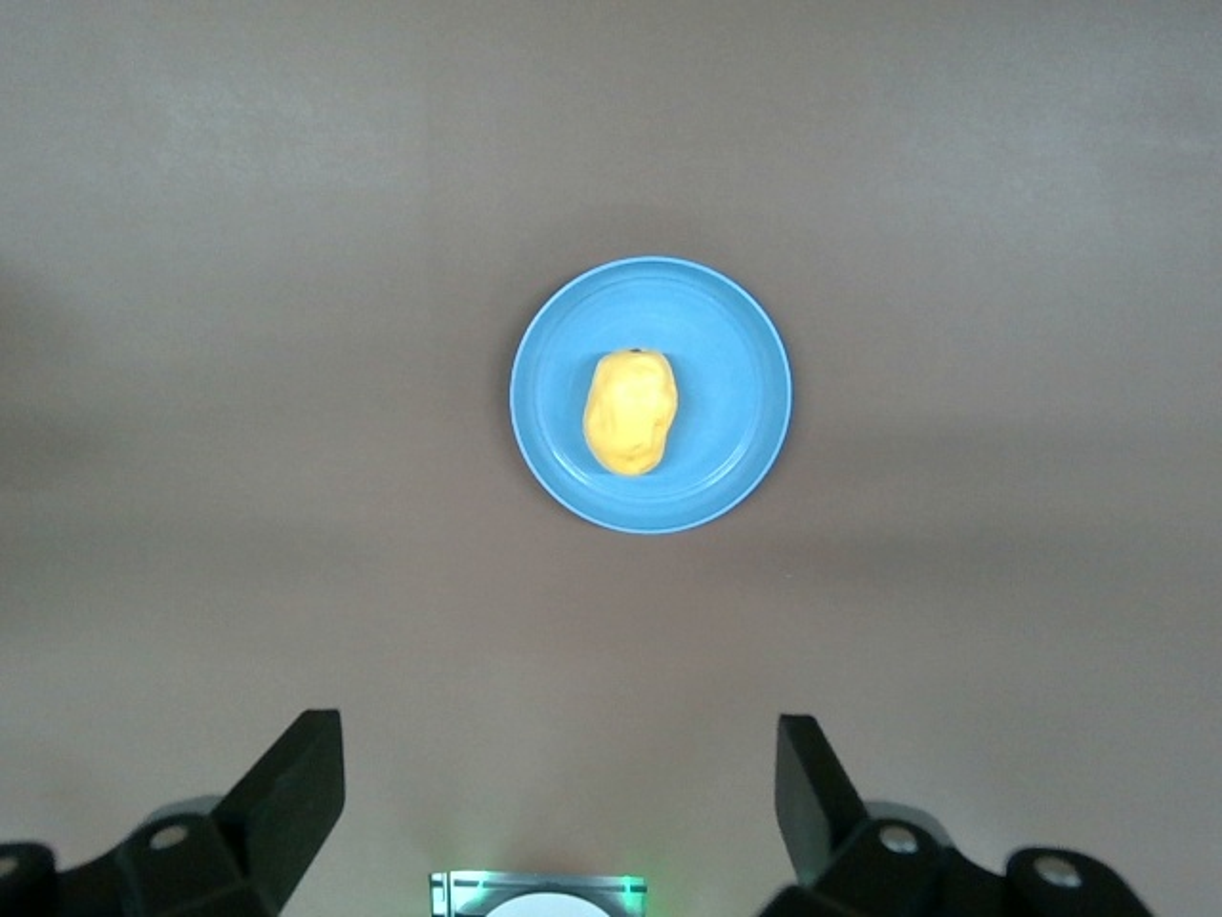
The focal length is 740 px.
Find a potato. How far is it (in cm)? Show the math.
Location: (631, 411)
Opposite edges: (615, 472), (646, 349)
Apparent size = sqrt((646 - 615)^2 + (472 - 349)^2) = 127 px
True size ≈ 8.9 cm
Depth = focal length * true size / apparent size = 740 * 8.9 / 127 = 51.9 cm
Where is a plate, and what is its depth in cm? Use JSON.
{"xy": [736, 411], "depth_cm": 54.3}
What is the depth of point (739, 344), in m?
0.53
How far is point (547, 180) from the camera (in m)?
0.50
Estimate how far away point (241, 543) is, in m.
0.58
